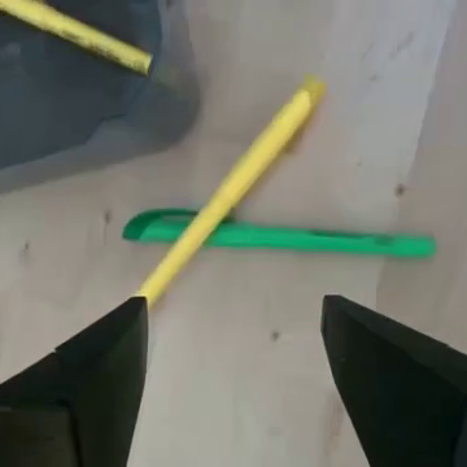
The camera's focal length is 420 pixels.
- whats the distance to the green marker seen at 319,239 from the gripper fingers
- The fingertips are 0.095 metres from the green marker seen at 319,239.
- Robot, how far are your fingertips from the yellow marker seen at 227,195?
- 0.097 metres.
